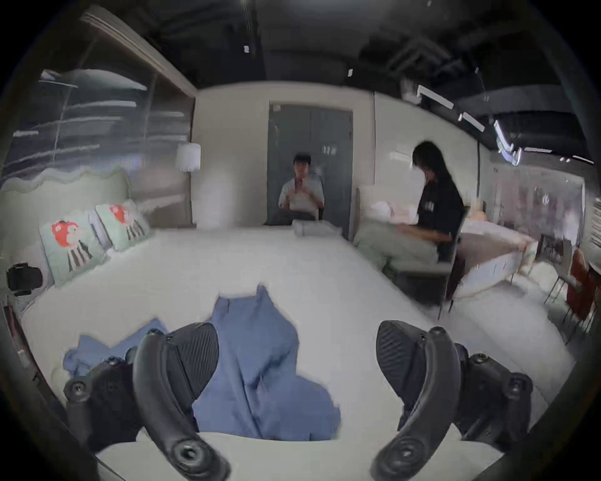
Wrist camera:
the point at (331,133) vs the point at (396,232) farther: point at (331,133)
3D dist the point at (331,133) to the point at (358,346) (m): 3.10
more remote of the point at (375,97) and the point at (358,346): point at (375,97)
distance between the point at (396,232) and the point at (177,205) (m): 2.81
the point at (377,108) depth estimate (m): 2.49
the point at (177,205) camera distance (m): 2.26
distance camera to the point at (327,120) (m): 2.54
